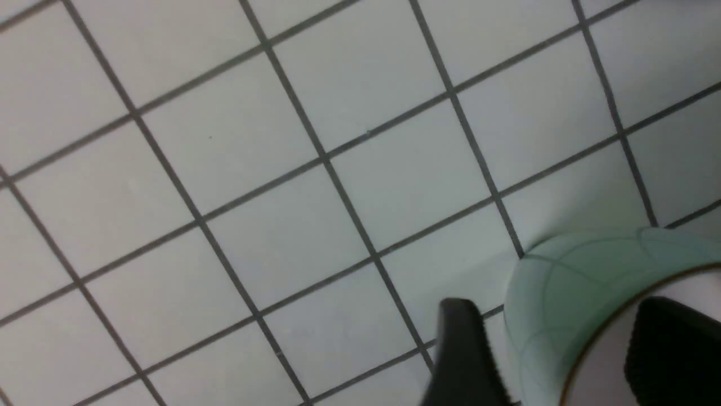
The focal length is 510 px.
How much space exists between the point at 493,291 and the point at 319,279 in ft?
0.21

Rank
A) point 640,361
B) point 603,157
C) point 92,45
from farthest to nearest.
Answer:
point 603,157 > point 92,45 > point 640,361

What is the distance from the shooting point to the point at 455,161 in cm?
17.4

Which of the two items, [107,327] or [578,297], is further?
[107,327]

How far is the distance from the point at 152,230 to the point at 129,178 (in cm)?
1.9

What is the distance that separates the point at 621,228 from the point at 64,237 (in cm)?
19.1

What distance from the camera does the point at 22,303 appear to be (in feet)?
0.57

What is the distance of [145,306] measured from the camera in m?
0.18

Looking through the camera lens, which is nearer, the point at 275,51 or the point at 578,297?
the point at 578,297

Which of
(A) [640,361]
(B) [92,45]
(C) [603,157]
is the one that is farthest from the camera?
(C) [603,157]

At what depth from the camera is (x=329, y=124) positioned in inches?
6.58

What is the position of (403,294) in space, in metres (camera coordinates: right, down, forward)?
(0.015, 0.031, 0.184)

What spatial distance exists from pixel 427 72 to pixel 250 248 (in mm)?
84

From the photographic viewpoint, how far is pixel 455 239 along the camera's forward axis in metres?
0.18

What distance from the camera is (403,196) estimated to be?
17.5 centimetres

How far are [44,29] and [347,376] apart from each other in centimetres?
15.2

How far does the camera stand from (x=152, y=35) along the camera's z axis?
0.16 m

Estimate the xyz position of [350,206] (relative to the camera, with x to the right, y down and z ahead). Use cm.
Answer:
(-0.4, -0.1, 17.5)

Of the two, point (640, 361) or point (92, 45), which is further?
point (92, 45)

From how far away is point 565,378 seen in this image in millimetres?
117

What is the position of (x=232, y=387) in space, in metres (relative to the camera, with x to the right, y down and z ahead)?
(-0.047, 0.065, 0.187)

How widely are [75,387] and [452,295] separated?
139 mm

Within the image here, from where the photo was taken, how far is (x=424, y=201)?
0.18 m
